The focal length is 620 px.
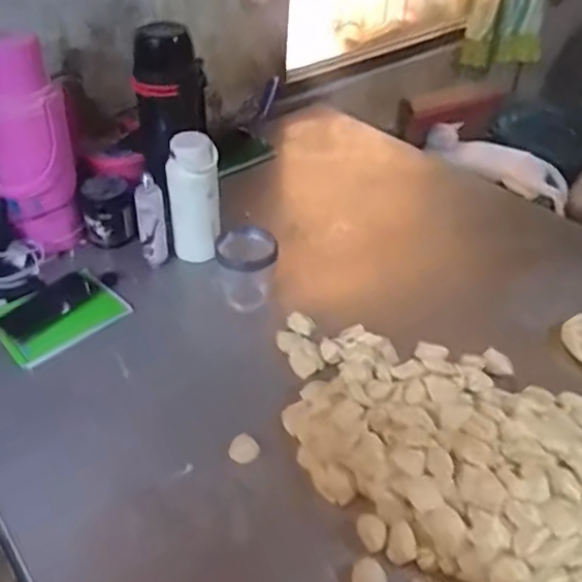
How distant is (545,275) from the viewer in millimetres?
1257

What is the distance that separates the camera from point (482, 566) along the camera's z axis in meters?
0.717

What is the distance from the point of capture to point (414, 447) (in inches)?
31.24

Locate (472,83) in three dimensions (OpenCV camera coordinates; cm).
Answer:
(60.6, -70.4, 212.3)

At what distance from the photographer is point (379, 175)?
62.19 inches

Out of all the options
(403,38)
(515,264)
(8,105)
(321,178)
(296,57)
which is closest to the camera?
(8,105)

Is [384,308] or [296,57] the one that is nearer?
[384,308]

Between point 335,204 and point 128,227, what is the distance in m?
0.494

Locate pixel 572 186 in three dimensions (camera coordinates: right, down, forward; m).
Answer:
(0.886, -0.337, 2.053)

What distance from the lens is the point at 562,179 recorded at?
6.616ft

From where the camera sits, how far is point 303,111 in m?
1.831

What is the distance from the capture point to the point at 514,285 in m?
1.255

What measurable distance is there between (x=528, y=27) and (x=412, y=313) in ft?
4.610

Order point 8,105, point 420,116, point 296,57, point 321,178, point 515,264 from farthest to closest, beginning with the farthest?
point 296,57 > point 420,116 > point 321,178 > point 515,264 > point 8,105

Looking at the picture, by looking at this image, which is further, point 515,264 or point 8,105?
point 515,264

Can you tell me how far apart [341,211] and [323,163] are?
273 millimetres

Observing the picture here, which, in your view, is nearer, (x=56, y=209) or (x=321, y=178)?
(x=56, y=209)

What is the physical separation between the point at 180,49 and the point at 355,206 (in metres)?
0.556

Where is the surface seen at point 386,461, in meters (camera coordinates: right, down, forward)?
(0.116, 0.210, 0.793)

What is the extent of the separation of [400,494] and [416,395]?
0.446 ft

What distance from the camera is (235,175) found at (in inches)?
58.71

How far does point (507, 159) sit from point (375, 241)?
0.927 metres

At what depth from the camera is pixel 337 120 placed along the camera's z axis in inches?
70.66
